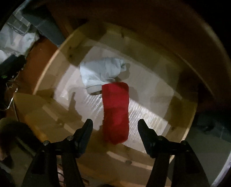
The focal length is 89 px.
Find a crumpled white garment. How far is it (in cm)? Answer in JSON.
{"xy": [101, 72], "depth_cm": 17.7}
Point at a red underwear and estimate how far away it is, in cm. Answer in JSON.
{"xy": [115, 112], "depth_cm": 16.3}
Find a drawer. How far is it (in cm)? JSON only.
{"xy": [47, 86], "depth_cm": 17.8}
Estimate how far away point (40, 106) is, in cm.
13.6
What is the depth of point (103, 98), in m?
0.176
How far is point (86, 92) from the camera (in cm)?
21.4
